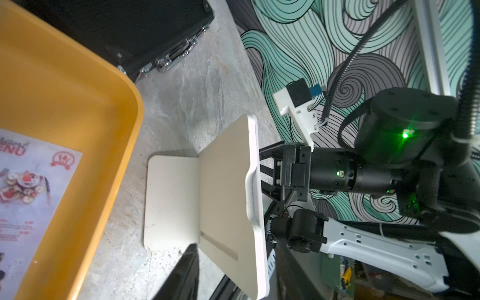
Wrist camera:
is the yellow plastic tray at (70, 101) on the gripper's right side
No
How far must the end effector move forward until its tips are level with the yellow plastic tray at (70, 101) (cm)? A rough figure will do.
18 cm
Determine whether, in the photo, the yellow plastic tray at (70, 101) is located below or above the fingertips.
Above
